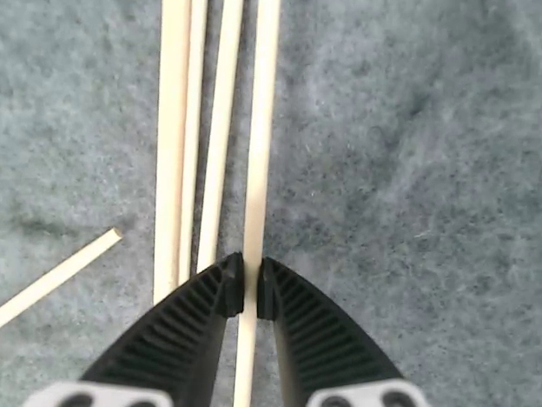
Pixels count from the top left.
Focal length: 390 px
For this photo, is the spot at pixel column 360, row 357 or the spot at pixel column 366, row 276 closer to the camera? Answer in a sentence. It looks like the spot at pixel column 360, row 357 is nearer.
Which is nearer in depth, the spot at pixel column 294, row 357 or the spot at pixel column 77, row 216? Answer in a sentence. That's the spot at pixel column 294, row 357.
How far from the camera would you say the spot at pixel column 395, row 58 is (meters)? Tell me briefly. Maybe 0.121 m.
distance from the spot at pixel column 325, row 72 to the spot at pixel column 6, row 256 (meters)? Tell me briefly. Around 0.127 m, point to point.
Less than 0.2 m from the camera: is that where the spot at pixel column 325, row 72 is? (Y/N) Y
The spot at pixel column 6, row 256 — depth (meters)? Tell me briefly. Roughly 0.140 m.
